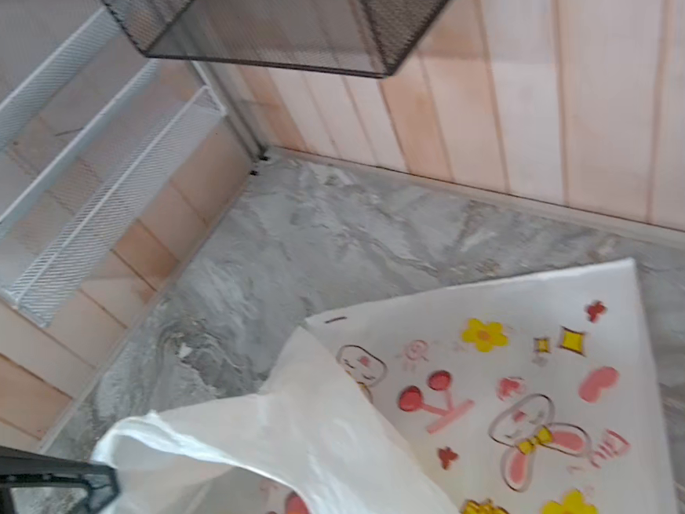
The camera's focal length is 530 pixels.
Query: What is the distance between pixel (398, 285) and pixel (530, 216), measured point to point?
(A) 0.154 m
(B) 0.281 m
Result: (A)
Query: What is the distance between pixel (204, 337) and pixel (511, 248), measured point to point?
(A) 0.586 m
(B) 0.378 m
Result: (B)
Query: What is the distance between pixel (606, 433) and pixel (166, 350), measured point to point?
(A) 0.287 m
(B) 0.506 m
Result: (B)
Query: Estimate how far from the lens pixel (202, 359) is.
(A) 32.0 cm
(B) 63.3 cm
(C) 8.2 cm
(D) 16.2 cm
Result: (B)
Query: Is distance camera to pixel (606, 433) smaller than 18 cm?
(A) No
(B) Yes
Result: (A)
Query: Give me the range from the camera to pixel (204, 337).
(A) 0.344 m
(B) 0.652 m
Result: (B)
